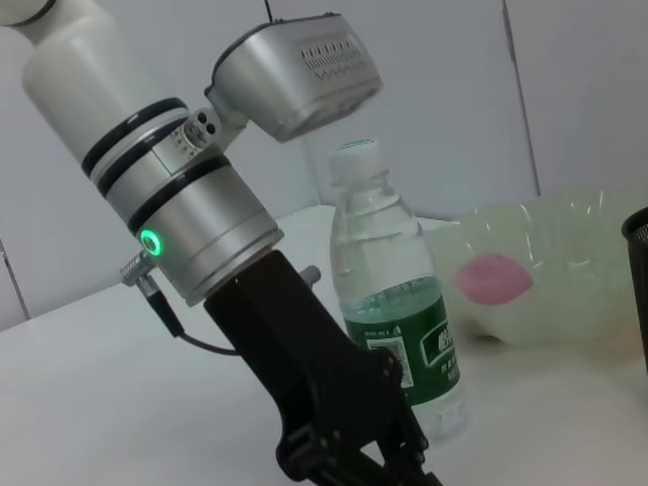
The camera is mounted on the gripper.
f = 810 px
- How far is the point at (195, 349) from where the picture was taken? In centimetres, please. Round it.
- About 71 centimetres.
- Give the depth of the point at (86, 22) relative to the camera. In centimetres, please. Round it.
- About 36 centimetres.
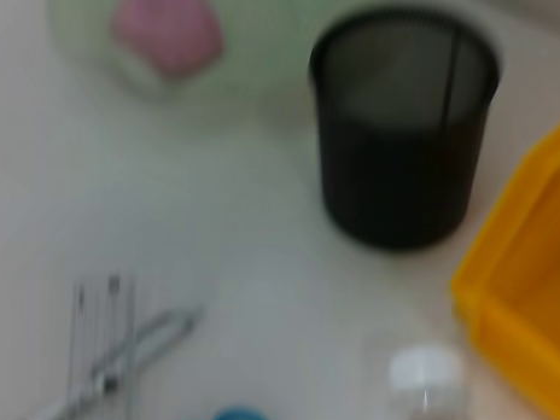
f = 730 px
- How far is the point at (345, 138) from where the picture was taken? In centimetres, please. Round it.
- About 32 centimetres.
- Give the depth of the point at (517, 397) relative to the camera. In centimetres, please. Round it.
- About 33 centimetres.
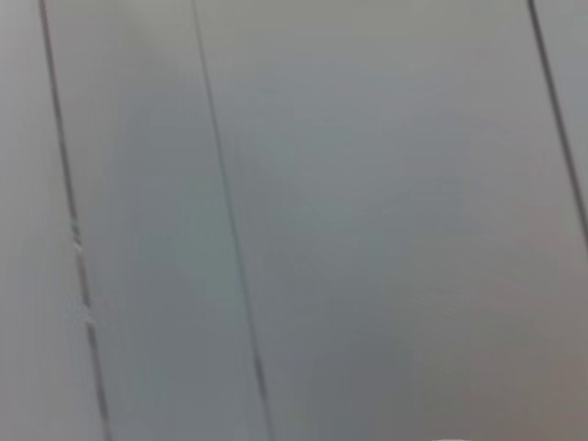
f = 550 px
- How far is the point at (424, 404) from where the picture was taken? In centimetres, please. Round it.
- About 54 centimetres.
- Give the depth of the point at (185, 85) relative to the camera. In centimetres, please. Round it.
- About 76 centimetres.
